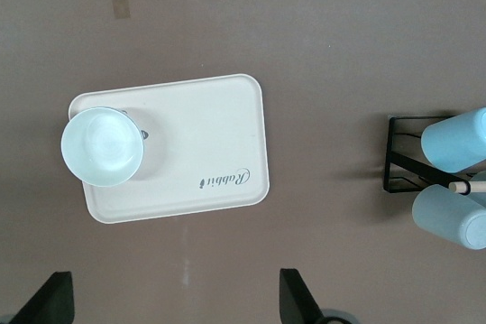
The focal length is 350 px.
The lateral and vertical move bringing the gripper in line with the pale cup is 0.144 m to the left and 0.025 m up.
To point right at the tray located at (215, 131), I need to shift 0.035 m to the right and 0.048 m up.
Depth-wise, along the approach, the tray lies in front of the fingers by 0.412 m.
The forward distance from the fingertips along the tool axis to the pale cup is 0.393 m.
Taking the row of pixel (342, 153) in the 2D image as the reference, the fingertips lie below it.
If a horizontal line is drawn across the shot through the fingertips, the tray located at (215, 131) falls above it.
